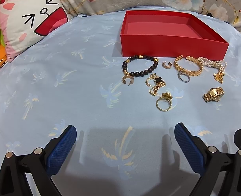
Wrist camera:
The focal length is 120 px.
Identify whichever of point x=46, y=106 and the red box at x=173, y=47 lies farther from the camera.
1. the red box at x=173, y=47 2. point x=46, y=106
1
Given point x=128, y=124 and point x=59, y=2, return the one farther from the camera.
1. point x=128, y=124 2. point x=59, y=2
2
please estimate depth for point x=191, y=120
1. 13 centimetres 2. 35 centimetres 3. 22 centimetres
1
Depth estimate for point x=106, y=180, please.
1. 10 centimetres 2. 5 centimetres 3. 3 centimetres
1
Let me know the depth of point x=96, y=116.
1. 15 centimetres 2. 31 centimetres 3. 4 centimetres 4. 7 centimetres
1
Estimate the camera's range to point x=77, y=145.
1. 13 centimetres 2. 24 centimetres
1
